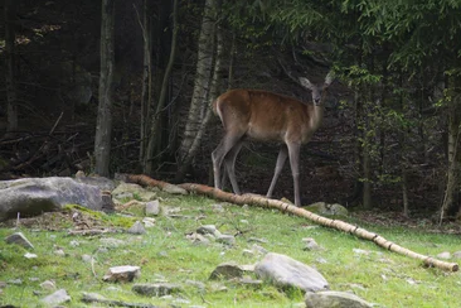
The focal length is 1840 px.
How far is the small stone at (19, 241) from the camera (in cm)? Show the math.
Edges: (4, 239), (33, 247)
Physical span ≈ 23.1 cm
Span in the image = √((33 - 4)² + (247 - 239)²) = 30 px
Distance from the camera = focal length · physical span / span in the image = 1840 · 23.1 / 30 = 1416.8 cm
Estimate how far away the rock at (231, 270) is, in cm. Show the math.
Edges: (211, 271), (254, 271)
Physical span ≈ 31.0 cm
Span in the image = 254 - 211 = 43 px
Distance from the camera = focal length · physical span / span in the image = 1840 · 31.0 / 43 = 1326.5 cm
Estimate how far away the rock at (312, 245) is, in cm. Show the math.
Edges: (302, 247), (323, 247)
Physical span ≈ 19.8 cm
Span in the image = 323 - 302 = 21 px
Distance from the camera = focal length · physical span / span in the image = 1840 · 19.8 / 21 = 1734.9 cm
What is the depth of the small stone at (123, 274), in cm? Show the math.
Edges: (104, 274), (140, 273)
Physical span ≈ 24.6 cm
Span in the image = √((140 - 104)² + (274 - 273)²) = 36 px
Distance from the camera = focal length · physical span / span in the image = 1840 · 24.6 / 36 = 1257.3 cm
